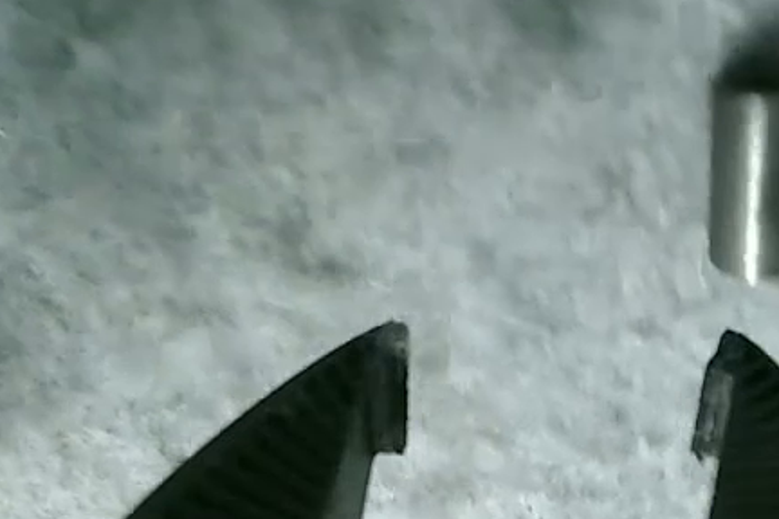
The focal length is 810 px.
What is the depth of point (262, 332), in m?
0.180
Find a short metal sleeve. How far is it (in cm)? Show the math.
Pixel: (765, 170)
Edge pixels: (768, 56), (768, 278)
Span in pixels = 278 - 56 = 222 px
Real span ≈ 3.8 cm
Depth = focal length × real span / span in pixels = 810 × 3.8 / 222 = 13.9 cm
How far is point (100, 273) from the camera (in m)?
0.177
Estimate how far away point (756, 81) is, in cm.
13.3
